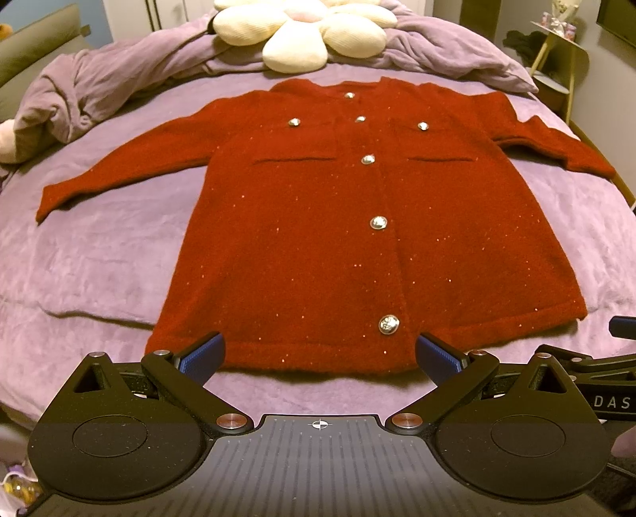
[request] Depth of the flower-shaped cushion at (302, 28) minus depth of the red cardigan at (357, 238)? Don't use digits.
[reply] Thirty centimetres.
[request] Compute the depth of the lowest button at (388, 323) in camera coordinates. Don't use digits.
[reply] Twenty-four centimetres.
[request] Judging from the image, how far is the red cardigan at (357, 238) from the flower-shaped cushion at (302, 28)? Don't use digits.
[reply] Sixty-six centimetres.
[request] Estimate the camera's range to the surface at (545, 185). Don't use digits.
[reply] Thirty-six centimetres.
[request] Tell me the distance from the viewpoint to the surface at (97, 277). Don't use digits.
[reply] Thirty centimetres.
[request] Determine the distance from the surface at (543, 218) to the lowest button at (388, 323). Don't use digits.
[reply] Twenty-six centimetres.
